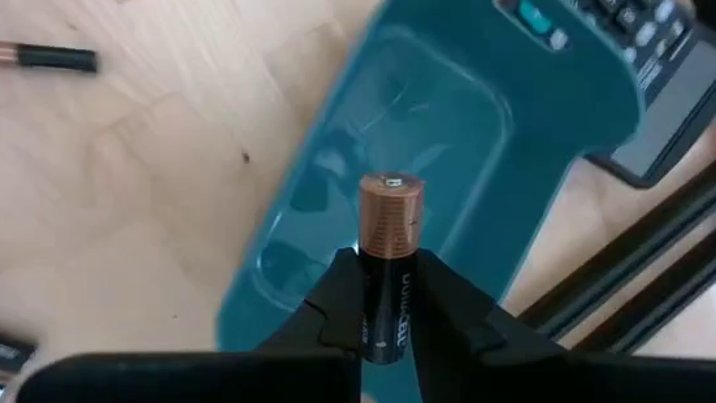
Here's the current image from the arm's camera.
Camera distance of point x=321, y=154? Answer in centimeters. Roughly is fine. Measured from the camera, point x=321, y=154 is 24 cm away.
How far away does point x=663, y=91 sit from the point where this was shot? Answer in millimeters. The distance from the camera to point x=663, y=91 is 275 mm.
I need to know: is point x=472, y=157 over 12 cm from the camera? yes
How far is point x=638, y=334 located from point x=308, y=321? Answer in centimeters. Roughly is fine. Point x=308, y=321 lies at a distance from point x=638, y=334 of about 35 cm.
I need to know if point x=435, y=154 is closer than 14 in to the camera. yes
